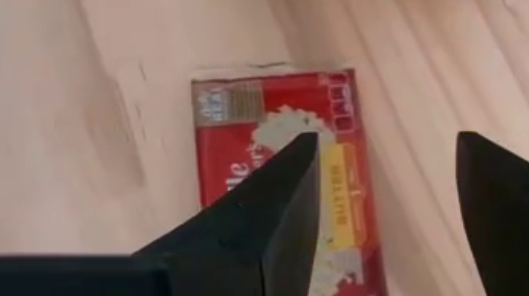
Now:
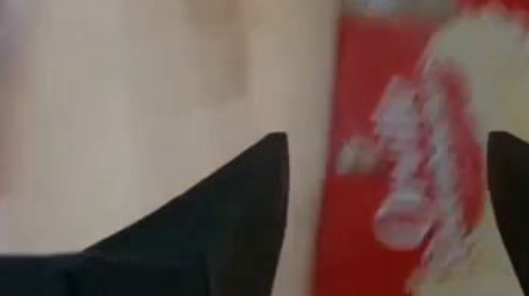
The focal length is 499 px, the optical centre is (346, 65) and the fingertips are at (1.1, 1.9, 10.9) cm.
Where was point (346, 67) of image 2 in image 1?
[204, 161]
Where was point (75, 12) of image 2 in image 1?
[11, 154]
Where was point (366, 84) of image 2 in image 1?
[217, 170]
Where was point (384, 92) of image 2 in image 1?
[229, 173]
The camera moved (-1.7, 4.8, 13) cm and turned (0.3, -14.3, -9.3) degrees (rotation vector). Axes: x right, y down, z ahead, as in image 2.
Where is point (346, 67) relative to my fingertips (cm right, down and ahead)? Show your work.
In image 1: (204, 161)
Lens distortion: small
Without the rotation = (204, 161) rotated by (-0.3, 14.3, 9.3) degrees = (318, 146)
Parallax in y = 146 - 67 = 79 px
Pixels from centre = 146 - 65 = 81 px
Depth = (focal length * move down - pixels from centre * move ahead) / parallax = (499 * 4.8 - 81 * 13) / 79 = (2395.2 - 1053) / 79 = 1342.2 / 79 = 17.0 cm
Right of the camera = (x - centre x) * depth / focal length = (346 - 346) * 17.0 / 499 = 0.0 cm
Down from the camera = (y - centre y) * depth / focal length = (67 - 65) * 17.0 / 499 = 0.1 cm
Offset = (right, down, depth) - fingertips = (0.0, 0.1, 17.0) - (1.1, 1.9, 10.9) = (-1.1, -1.8, 6.1) cm
Between the fingers? no
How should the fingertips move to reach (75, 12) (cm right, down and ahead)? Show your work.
In image 1: (11, 154)
Lens distortion: small
Without the rotation = (11, 154) rotated by (-0.3, 14.3, 9.3) degrees = (160, 106)
Parallax in y = 106 - 12 = 94 px
Pixels from centre = 106 - 65 = 41 px
Depth = (focal length * move down - pixels from centre * move ahead) / parallax = (499 * 4.8 - 41 * 13) / 94 = (2395.2 - 533) / 94 = 1862.2 / 94 = 19.8 cm
Right of the camera = (x - centre x) * depth / focal length = (75 - 346) * 19.8 / 499 = -10.8 cm
Down from the camera = (y - centre y) * depth / focal length = (12 - 65) * 19.8 / 499 = -2.1 cm
Offset = (right, down, depth) - fingertips = (-10.8, -2.1, 19.8) - (1.1, 1.9, 10.9) = (-11.9, -4.0, 8.9) cm
Between the fingers? no
